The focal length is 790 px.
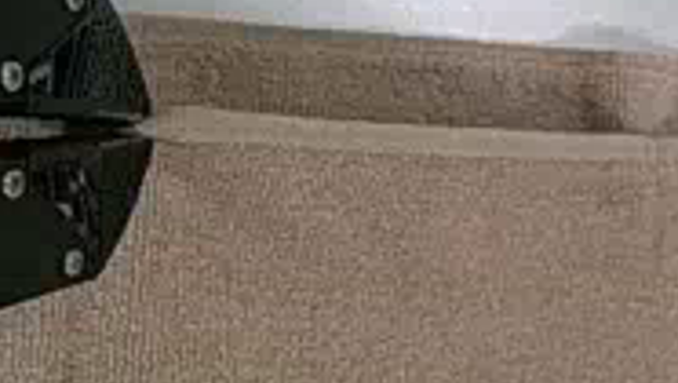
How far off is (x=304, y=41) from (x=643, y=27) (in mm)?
135

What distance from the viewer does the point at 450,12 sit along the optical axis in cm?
26.7

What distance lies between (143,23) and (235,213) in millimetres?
61

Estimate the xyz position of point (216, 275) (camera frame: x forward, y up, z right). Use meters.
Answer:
(0.240, -0.024, -0.035)

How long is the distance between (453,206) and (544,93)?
0.053 metres

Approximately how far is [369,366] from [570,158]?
9.9 cm

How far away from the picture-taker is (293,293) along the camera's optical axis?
0.811 ft

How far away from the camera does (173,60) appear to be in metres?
0.236

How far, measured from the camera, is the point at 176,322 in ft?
0.780

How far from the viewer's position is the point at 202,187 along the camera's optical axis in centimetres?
23.7

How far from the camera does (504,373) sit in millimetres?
271

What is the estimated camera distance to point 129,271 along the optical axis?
0.767ft

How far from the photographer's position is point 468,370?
0.876 feet

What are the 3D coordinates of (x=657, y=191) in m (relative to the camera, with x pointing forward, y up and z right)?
(0.280, 0.000, 0.117)

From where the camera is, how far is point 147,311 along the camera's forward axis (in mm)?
236

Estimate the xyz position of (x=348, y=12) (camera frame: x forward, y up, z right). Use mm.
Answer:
(257, 59, 3)

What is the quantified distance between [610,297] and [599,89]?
0.245 feet

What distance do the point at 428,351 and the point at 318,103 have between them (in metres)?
0.088
